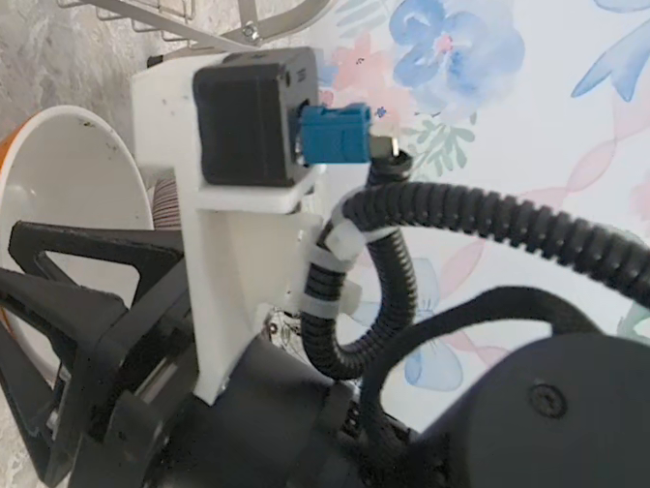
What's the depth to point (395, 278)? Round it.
about 20 cm
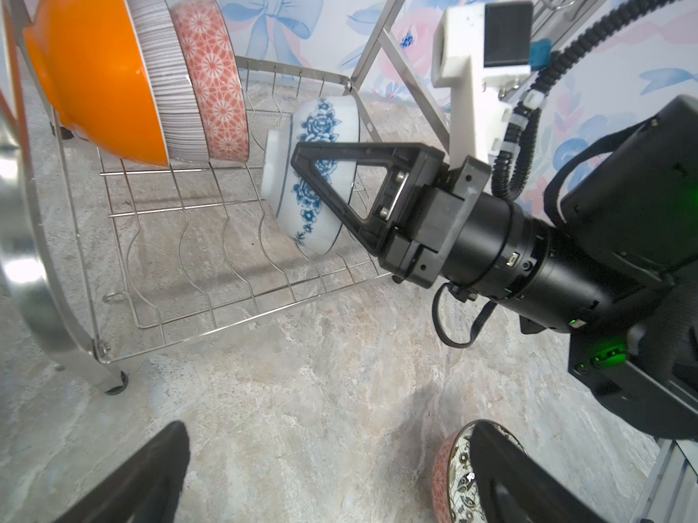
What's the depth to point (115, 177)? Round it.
about 27 cm
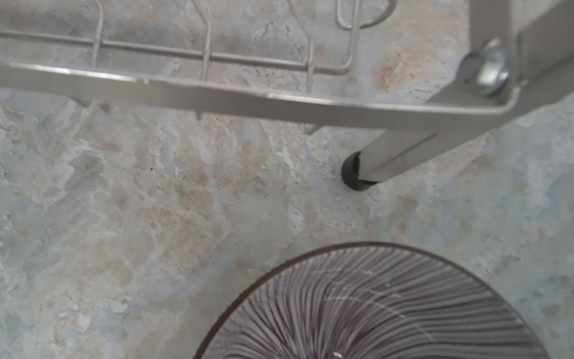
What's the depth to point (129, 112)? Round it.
about 14 cm
